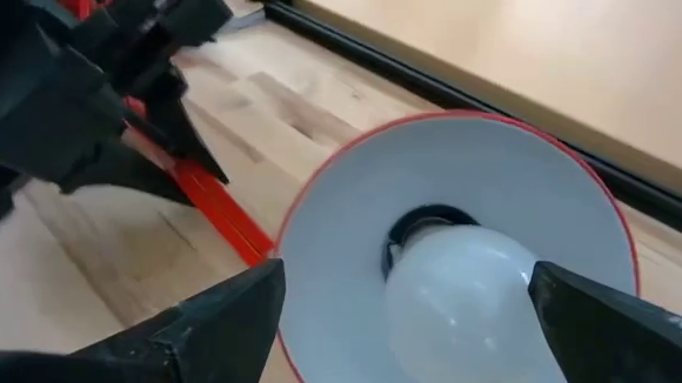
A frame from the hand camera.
The gripper tips — how far from the lightbulb at (x=495, y=340) (millimetres)? A rough figure will do. Say it as you would aloud. -> thirty-five millimetres
